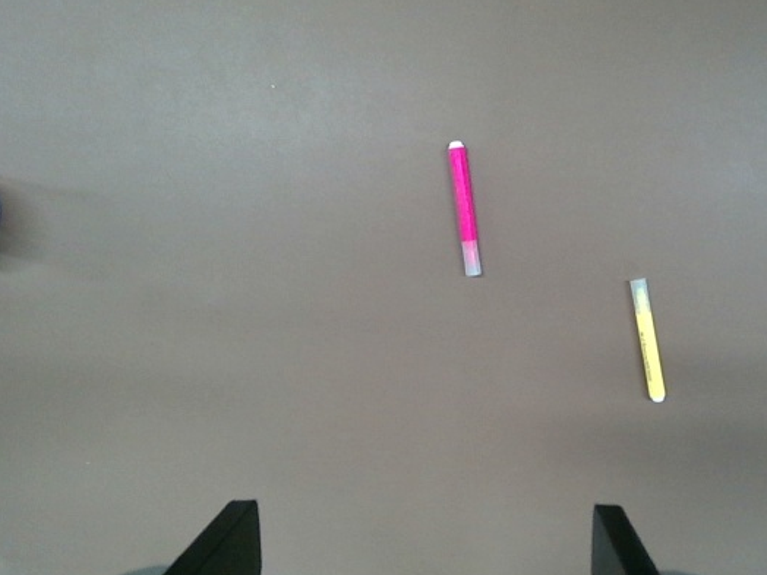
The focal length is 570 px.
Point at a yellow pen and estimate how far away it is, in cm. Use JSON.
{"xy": [638, 284], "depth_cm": 57.8}
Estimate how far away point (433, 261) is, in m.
0.581
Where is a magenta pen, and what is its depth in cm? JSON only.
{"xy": [457, 149], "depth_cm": 55.5}
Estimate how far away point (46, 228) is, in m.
0.587
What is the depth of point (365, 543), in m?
0.641
